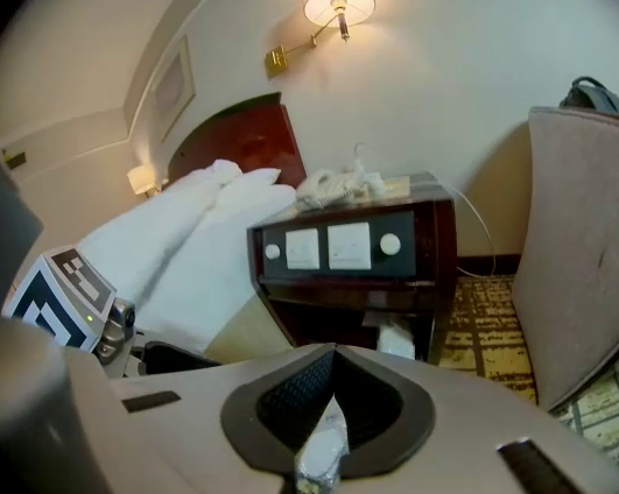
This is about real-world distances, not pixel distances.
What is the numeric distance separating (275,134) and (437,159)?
0.73 metres

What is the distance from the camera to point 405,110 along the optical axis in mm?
506

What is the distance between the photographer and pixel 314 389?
0.08 metres

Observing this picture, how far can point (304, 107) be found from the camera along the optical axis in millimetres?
682

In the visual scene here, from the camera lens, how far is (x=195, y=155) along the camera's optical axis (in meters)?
1.16

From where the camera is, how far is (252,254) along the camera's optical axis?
509mm

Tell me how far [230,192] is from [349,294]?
55.9 centimetres

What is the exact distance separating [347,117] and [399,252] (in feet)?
2.10

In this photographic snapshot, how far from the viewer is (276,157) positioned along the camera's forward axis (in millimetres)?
849

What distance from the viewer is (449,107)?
0.42 m

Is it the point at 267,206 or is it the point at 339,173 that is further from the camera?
the point at 339,173

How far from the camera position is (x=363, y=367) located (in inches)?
2.78

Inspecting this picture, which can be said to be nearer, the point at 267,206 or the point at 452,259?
the point at 452,259

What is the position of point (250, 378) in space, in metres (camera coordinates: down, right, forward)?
(0.055, -0.027, 0.063)

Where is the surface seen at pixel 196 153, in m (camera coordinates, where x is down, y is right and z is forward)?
(-0.699, -0.858, 1.146)

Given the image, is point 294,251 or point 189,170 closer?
point 294,251

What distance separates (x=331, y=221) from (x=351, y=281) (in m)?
0.13
